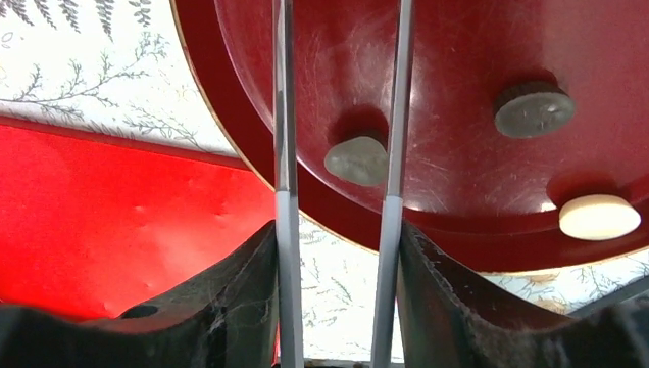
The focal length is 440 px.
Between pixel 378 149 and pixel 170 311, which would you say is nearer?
pixel 170 311

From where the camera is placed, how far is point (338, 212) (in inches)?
10.25

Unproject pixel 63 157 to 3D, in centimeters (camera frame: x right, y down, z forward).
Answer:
(-16.6, -1.7, 28.5)

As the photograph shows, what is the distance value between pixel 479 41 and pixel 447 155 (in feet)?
0.213

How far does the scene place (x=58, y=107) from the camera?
0.867 ft

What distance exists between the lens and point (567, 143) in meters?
0.228

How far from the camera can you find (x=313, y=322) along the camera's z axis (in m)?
0.352

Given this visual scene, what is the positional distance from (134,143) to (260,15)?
4.55 inches

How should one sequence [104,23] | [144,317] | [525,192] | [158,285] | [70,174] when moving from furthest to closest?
[158,285] > [70,174] > [525,192] > [104,23] > [144,317]

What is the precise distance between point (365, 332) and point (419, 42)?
234 millimetres

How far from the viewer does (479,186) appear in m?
0.252

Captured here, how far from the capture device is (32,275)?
0.363 meters

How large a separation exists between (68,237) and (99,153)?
9.1 cm

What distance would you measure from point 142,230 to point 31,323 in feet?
0.983

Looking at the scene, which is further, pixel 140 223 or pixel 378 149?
pixel 140 223

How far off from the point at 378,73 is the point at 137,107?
0.460 ft

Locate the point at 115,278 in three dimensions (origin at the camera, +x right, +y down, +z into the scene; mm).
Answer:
(-162, 73, 350)

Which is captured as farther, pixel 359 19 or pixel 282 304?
pixel 359 19

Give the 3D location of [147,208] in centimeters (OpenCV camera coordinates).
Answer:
(-11.8, 1.6, 30.0)

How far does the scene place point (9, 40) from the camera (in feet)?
0.796

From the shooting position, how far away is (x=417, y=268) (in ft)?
0.329

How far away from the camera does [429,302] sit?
0.086 m

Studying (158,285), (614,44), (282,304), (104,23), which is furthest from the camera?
(158,285)
